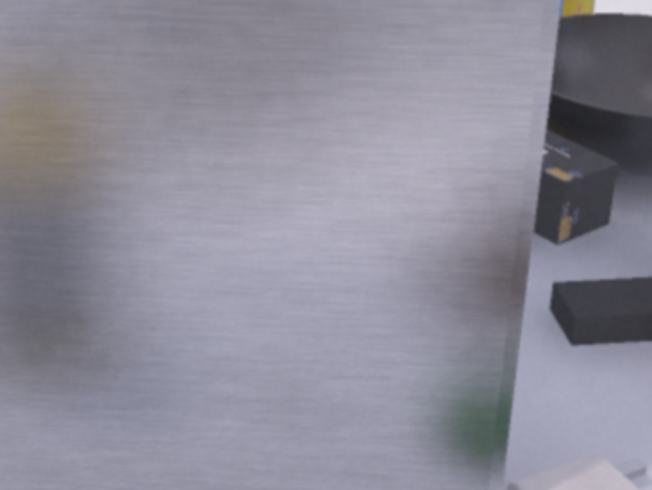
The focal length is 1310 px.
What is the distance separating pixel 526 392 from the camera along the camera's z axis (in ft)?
1.99

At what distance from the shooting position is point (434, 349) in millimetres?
464

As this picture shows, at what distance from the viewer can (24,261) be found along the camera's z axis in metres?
0.45

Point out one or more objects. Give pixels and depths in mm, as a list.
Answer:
- block (615,310): 639 mm

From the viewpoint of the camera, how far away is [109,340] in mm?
464

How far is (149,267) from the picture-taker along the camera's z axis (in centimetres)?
44.9

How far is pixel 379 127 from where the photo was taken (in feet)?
1.38

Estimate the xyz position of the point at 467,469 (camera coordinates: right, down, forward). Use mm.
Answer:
(51, 81, 490)

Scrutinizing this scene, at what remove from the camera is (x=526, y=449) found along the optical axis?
572 mm

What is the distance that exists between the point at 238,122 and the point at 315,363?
9.7 cm

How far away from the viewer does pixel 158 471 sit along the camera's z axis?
49.3 cm

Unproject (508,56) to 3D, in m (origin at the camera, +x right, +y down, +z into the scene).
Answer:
(0.056, -0.059, 0.409)
